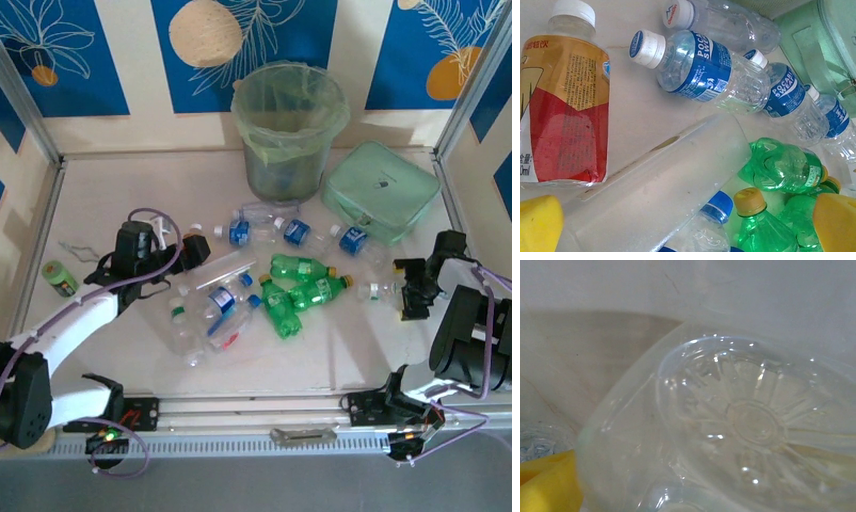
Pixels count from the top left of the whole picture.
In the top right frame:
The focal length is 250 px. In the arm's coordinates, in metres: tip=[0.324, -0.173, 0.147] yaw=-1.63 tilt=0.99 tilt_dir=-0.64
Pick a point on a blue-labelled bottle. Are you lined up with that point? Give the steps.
Blue-labelled bottle: pixel (697, 73)
Going straight down, the gripper lands at: (604, 205)
Offset right in the picture ≈ 0.072 m
Offset up in the picture ≈ 0.107 m
Picture right, in the arm's axes = (cos(yaw), sin(yaw)) = (cos(-1.63), sin(-1.63)) = (-0.059, -0.998)
Picture up, in the arm's axes = (-sin(yaw), cos(yaw)) = (0.998, -0.059)
Move = offset right × picture right + offset up × picture up = 0.072 × (-0.059, -0.998) + 0.107 × (0.998, -0.059) = (0.103, -0.078) m
Goal = tip + move = (0.324, -0.173) + (0.103, -0.078) = (0.427, -0.251) m
Length of the move = √(0.103² + (-0.078)²) = 0.129 m
Lined up (within 0.02 m)? 0.129 ≥ 0.02, so no
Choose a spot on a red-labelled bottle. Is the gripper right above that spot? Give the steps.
Red-labelled bottle: pixel (558, 108)
Going straight down, the gripper lands at: (604, 205)
Offset right in the picture ≈ -0.034 m
Offset up in the picture ≈ 0.052 m
Picture right, in the arm's axes = (cos(yaw), sin(yaw)) = (cos(-1.63), sin(-1.63)) = (-0.059, -0.998)
Picture up, in the arm's axes = (-sin(yaw), cos(yaw)) = (0.998, -0.059)
Move = offset right × picture right + offset up × picture up = -0.034 × (-0.059, -0.998) + 0.052 × (0.998, -0.059) = (0.054, 0.031) m
Goal = tip + move = (0.324, -0.173) + (0.054, 0.031) = (0.378, -0.142) m
Length of the move = √(0.054² + 0.031²) = 0.062 m
Lined up (within 0.02 m)? 0.062 ≥ 0.02, so no
